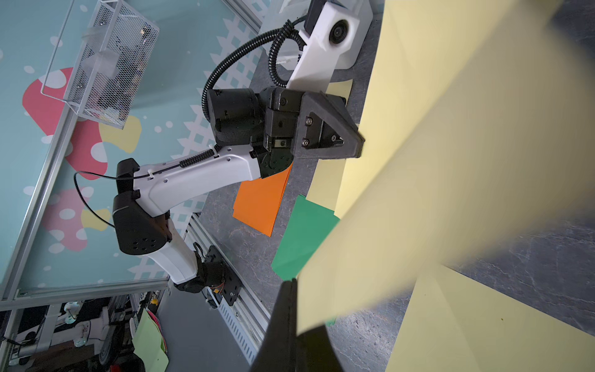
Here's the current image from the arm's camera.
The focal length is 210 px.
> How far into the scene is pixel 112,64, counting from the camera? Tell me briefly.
Looks like 18.2 in.
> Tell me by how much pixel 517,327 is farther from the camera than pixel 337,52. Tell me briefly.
Something like 2.0 in.
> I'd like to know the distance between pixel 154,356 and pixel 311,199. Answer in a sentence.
I get 33.0 in.
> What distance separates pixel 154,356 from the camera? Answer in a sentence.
It's about 30.3 in away.
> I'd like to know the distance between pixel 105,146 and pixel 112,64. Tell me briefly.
Around 10.1 in, point to point.
